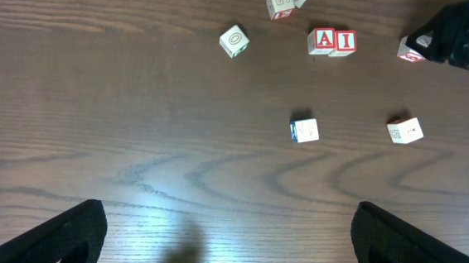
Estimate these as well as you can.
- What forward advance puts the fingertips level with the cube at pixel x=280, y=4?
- 0.341 m in the pointing direction.
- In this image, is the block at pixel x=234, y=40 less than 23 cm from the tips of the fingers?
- nope
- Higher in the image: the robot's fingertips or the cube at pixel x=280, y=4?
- The cube at pixel x=280, y=4 is higher in the image.
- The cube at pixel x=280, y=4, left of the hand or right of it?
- Confirmed: right.
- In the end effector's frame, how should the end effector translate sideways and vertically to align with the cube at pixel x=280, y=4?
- Go 0.076 m right and 0.052 m up.
